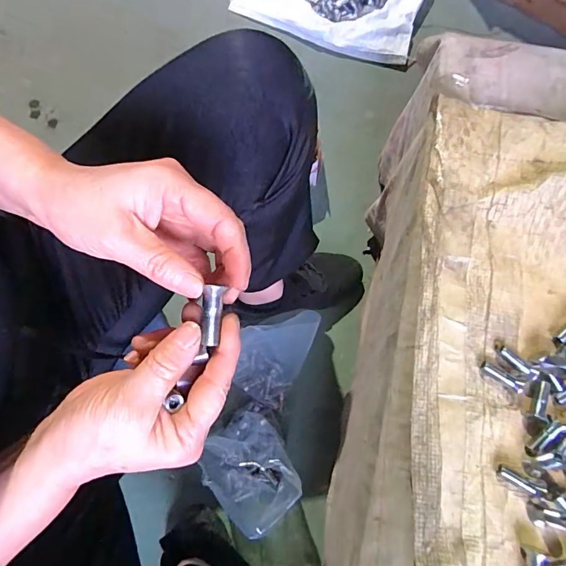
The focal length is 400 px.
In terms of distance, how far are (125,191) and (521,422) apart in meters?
0.37

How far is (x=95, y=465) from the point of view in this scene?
209 mm

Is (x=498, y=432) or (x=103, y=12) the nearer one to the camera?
(x=498, y=432)

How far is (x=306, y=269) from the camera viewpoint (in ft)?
2.10

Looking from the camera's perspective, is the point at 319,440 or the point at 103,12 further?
the point at 103,12

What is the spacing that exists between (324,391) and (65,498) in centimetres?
50.5

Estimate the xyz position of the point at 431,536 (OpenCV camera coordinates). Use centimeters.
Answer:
(11.5, 19.7, 31.3)

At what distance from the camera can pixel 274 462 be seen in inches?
18.37

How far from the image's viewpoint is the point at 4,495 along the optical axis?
0.688 feet

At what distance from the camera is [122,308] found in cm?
39.5

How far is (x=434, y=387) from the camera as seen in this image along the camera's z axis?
0.35 metres

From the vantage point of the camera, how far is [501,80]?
456 mm

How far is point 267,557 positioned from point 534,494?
0.43 meters

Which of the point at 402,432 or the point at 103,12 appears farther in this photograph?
the point at 103,12

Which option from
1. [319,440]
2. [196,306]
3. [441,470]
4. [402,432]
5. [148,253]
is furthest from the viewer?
[319,440]

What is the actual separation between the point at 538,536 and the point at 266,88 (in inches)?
16.58

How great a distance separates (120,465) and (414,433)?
0.24m

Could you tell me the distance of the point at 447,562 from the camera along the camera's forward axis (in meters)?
0.31

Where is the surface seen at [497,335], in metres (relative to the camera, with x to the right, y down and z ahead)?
(0.196, 0.048, 0.368)

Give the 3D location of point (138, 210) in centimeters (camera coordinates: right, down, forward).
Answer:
(-7.7, -3.9, 21.5)

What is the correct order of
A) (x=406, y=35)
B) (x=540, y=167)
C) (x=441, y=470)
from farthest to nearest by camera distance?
(x=406, y=35)
(x=540, y=167)
(x=441, y=470)

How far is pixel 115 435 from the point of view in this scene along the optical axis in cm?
20.6

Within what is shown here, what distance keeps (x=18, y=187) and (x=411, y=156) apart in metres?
0.44
